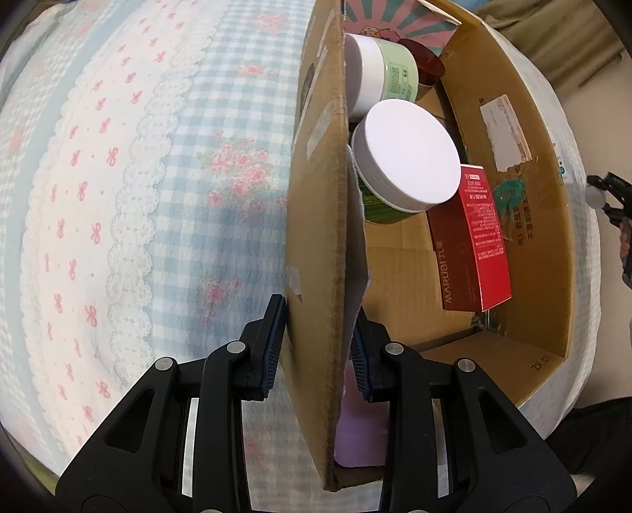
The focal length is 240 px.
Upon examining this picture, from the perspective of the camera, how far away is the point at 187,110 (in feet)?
0.538

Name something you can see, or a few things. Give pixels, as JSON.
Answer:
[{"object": "white lid", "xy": [407, 154]}, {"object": "dark red lid", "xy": [423, 63]}, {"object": "red carton", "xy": [474, 245]}, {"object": "open cardboard box", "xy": [316, 178]}]

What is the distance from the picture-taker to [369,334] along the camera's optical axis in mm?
83

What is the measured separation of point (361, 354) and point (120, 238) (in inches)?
6.91

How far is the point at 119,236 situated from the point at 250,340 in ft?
0.453

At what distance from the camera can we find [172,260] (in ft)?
0.467

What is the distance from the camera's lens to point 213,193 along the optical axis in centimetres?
15.4

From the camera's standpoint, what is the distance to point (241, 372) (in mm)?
69

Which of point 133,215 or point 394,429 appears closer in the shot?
point 394,429

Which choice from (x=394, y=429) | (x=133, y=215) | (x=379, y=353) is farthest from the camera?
(x=133, y=215)

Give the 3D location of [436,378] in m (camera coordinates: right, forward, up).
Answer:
(0.040, 0.064, -0.043)

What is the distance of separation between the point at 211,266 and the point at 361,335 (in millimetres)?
107

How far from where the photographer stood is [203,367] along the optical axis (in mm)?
70

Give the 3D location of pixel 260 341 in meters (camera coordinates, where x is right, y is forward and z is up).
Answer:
(-0.020, 0.082, -0.034)

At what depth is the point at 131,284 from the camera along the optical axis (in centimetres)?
13.4

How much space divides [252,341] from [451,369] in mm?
72

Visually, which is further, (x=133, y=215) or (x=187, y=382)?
(x=133, y=215)

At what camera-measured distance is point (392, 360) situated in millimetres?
69
